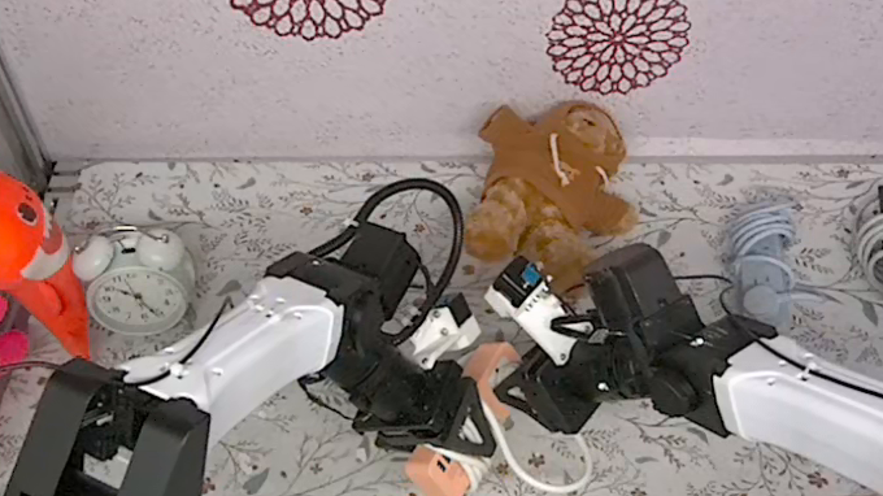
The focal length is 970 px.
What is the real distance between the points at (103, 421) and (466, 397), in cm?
35.1
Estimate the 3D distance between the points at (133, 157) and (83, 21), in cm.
20.7
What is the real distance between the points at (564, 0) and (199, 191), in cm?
50.6
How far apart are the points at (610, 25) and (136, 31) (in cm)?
55.5
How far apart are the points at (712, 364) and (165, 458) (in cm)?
36.4
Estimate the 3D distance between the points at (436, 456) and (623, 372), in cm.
18.6
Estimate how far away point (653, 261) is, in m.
0.72
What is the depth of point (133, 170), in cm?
123.9
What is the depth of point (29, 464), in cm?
52.4
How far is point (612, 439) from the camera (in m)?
0.99
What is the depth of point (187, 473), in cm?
51.6
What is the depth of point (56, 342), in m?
1.01
